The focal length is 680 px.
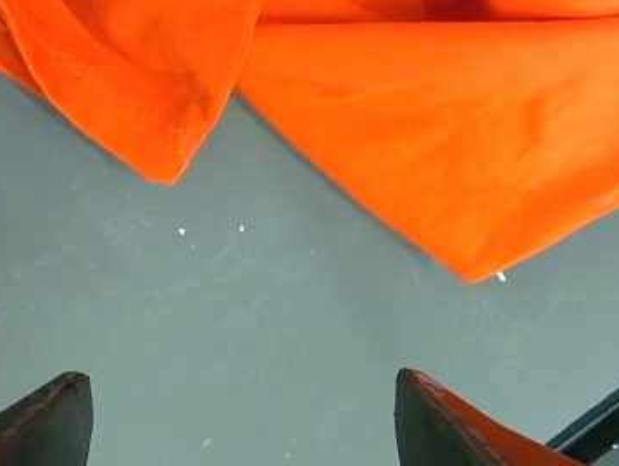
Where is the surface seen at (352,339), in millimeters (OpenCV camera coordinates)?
(17, 43, 275)

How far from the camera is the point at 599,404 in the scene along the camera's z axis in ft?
1.202

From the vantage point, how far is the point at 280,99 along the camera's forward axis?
0.671ft

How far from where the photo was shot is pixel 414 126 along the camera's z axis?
215mm

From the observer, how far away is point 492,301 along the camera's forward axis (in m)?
0.301

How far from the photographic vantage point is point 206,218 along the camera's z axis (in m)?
0.227

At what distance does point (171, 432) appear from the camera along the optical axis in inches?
10.01

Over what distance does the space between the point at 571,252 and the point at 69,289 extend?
216mm

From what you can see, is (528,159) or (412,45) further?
(528,159)

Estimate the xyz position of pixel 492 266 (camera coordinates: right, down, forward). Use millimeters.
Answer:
(68, 13, 261)

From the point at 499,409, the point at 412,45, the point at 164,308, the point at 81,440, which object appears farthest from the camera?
the point at 499,409

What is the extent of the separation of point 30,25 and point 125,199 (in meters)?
0.060

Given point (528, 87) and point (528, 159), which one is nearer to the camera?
point (528, 87)

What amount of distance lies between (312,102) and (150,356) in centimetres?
10.6

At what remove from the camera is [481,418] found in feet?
0.382

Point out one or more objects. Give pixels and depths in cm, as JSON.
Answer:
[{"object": "cloth", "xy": [435, 76], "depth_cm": 19.8}]

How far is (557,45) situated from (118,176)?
13.3cm

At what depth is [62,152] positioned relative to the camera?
19.8cm
